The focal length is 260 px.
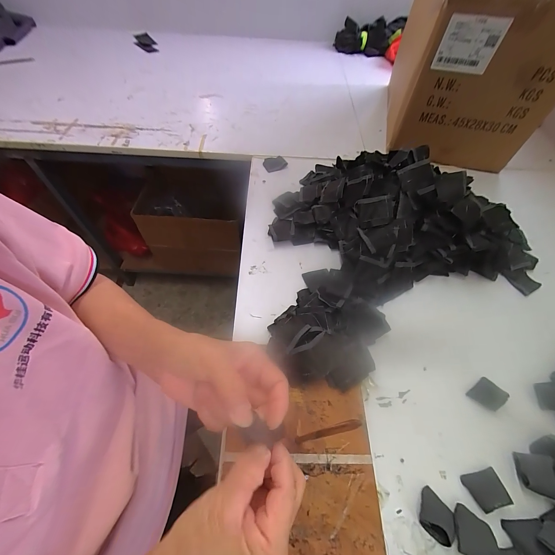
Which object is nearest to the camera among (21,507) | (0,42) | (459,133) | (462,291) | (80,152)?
(21,507)

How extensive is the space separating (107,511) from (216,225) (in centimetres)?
79.8

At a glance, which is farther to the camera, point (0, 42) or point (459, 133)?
point (0, 42)

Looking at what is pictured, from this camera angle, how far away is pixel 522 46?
47.5 cm

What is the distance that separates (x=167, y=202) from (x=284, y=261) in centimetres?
73.0

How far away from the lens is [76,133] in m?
0.697

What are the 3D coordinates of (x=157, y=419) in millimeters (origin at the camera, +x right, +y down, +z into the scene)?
(-152, 179, 325)

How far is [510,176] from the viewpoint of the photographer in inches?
26.10

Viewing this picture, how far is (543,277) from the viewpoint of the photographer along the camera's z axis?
48.8 centimetres

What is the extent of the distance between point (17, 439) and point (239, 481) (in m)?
0.153

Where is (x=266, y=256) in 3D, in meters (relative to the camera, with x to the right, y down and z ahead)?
(-0.021, -0.039, 0.485)

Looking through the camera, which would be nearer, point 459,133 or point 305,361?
point 305,361

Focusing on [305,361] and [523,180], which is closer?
[305,361]

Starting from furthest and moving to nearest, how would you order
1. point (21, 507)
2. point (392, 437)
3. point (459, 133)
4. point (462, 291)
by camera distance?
point (459, 133)
point (462, 291)
point (392, 437)
point (21, 507)

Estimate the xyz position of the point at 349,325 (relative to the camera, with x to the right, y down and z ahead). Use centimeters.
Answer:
(11.2, 7.5, 39.8)

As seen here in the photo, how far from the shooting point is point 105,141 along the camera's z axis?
2.195ft

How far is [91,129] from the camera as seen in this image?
0.700m

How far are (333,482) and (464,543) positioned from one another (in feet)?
0.454

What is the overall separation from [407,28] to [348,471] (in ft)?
3.633

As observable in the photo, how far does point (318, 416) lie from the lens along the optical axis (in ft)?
1.097

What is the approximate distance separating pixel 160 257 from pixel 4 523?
3.606 ft

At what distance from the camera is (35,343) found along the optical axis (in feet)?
0.647

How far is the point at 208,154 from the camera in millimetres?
682
